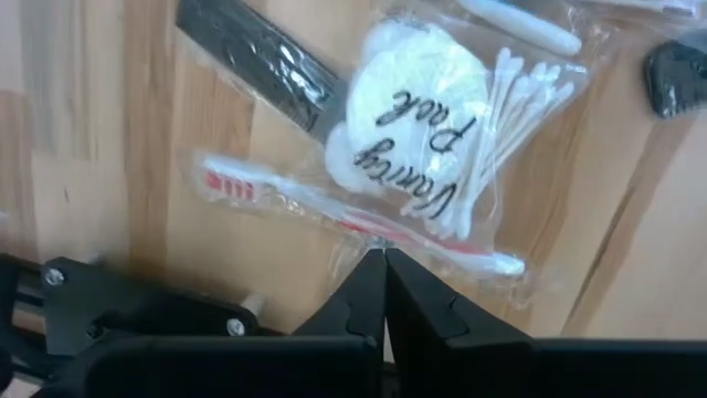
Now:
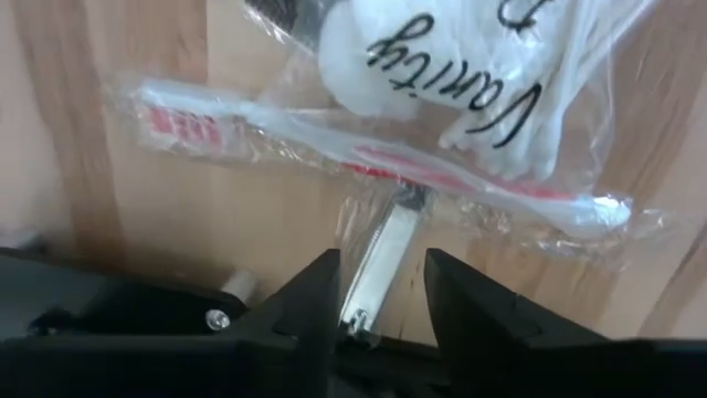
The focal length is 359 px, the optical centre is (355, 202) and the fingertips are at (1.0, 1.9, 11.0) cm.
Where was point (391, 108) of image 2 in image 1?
[369, 190]
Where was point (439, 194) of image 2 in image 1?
[400, 245]
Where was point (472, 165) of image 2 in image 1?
[420, 228]
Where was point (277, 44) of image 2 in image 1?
[301, 140]
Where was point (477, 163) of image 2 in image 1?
[424, 227]
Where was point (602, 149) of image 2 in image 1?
[494, 224]
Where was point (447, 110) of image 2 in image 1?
[403, 193]
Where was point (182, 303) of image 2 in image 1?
[209, 313]
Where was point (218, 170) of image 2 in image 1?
[248, 218]
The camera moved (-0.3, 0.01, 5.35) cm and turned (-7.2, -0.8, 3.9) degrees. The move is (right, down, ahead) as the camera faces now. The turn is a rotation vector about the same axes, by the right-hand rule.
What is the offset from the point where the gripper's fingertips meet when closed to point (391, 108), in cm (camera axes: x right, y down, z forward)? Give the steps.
In image 1: (369, 190)
Lens distortion: small
Without the rotation = (369, 190) rotated by (7.2, 0.8, -3.9) degrees = (372, 143)
Shift in y = 143 − 108 = 35 px
Pixels from centre = 143 − 202 = -59 px
Depth = (focal length × move down − pixels from centre × move ahead) ÷ shift = (359 × 0.01 − (-59) × 5.35) ÷ 35 = (3.59 − (-315.65)) ÷ 35 = 319.24 ÷ 35 = 9.1 cm
Right of the camera = (x − centre x) × depth ÷ focal length = (391 − 355) × 9.1 ÷ 359 = 0.9 cm
Down from the camera = (y − centre y) × depth ÷ focal length = (108 − 202) × 9.1 ÷ 359 = -2.4 cm
Offset = (right, down, depth) − fingertips = (0.9, -2.4, 9.1) − (1.0, 1.9, 11.0) = (-0.1, -4.3, -1.9) cm
Between the fingers? no
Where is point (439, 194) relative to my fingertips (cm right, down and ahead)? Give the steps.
In image 1: (400, 245)
Lens distortion: small
Without the rotation = (400, 245) rotated by (7.2, 0.8, -3.9) degrees = (406, 196)
Shift in x = 406 − 439 = -33 px
Pixels from centre = 406 − 355 = 51 px
Depth = (focal length × move right − pixels from centre × move ahead) ÷ shift = (359 × (-0.3) − 51 × 5.35) ÷ (-33) = (-107.7 − 272.85) ÷ (-33) = -380.55 ÷ (-33) = 11.5 cm
Right of the camera = (x − centre x) × depth ÷ focal length = (439 − 355) × 11.5 ÷ 359 = 2.7 cm
Down from the camera = (y − centre y) × depth ÷ focal length = (194 − 202) × 11.5 ÷ 359 = -0.3 cm
Offset = (right, down, depth) − fingertips = (2.7, -0.3, 11.5) − (1.0, 1.9, 11.0) = (1.7, -2.2, 0.5) cm
Between the fingers? no
